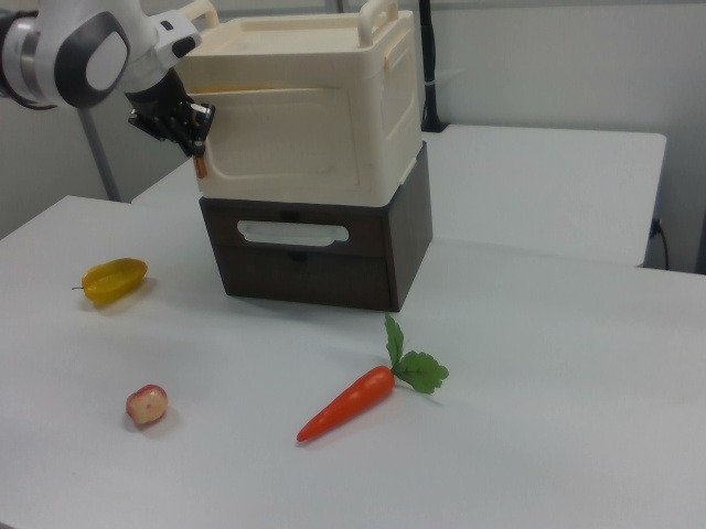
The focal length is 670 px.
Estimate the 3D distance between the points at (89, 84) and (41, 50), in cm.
5.8
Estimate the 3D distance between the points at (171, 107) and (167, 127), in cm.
6.4
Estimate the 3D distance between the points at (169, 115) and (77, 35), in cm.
23.1
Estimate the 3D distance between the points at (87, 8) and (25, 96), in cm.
12.6
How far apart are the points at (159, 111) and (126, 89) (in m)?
0.06
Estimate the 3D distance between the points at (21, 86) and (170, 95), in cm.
19.8
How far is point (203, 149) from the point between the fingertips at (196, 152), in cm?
2.5
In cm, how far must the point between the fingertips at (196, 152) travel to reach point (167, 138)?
5.5
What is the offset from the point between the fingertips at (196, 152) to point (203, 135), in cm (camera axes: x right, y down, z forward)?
2.5, -1.5, -6.4
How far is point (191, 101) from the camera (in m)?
0.95
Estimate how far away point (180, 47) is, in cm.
86.8
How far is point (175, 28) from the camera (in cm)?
86.9
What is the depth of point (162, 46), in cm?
84.7
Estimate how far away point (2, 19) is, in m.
0.76
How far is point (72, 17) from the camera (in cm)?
72.8
